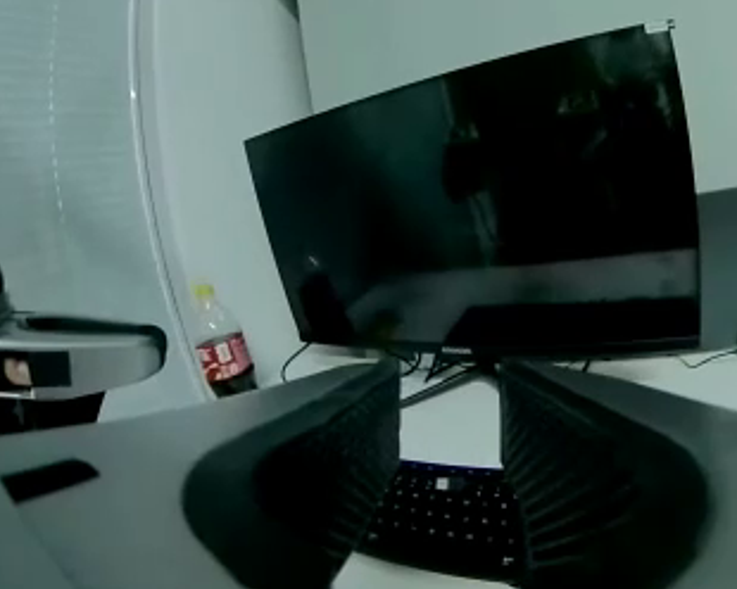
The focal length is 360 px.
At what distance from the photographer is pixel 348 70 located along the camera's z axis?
791 millimetres

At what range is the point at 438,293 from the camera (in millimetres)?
483

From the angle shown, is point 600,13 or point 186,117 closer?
point 600,13

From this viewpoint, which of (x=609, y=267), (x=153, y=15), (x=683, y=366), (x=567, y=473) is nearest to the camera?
(x=567, y=473)

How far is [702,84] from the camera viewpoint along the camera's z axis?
397 millimetres

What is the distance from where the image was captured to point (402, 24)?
67.2cm

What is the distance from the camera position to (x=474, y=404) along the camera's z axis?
1.799ft

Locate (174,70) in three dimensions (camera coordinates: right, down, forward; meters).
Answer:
(-0.429, -0.434, 0.638)

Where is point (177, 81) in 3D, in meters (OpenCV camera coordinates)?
(-0.421, -0.411, 0.647)

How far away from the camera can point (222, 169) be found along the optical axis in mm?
753

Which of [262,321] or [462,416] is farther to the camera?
[262,321]

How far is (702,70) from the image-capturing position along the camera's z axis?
0.39 m

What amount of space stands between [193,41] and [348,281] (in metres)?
0.64

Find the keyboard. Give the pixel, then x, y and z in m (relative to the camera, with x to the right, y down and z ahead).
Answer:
[448,516], at (0.072, 0.234, 0.362)

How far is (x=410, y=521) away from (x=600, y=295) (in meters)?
0.32

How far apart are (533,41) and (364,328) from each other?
0.63 metres

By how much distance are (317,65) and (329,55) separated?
4.6 cm

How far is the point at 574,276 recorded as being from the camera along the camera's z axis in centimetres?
36.9
